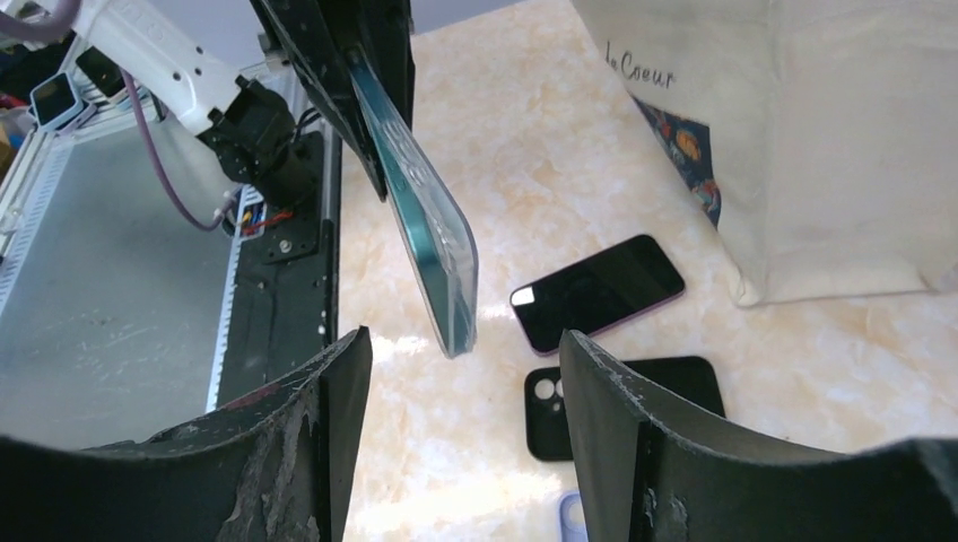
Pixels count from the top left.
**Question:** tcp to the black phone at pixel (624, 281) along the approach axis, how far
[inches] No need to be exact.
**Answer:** 8

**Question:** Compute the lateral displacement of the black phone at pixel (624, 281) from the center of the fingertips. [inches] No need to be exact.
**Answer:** 5 right

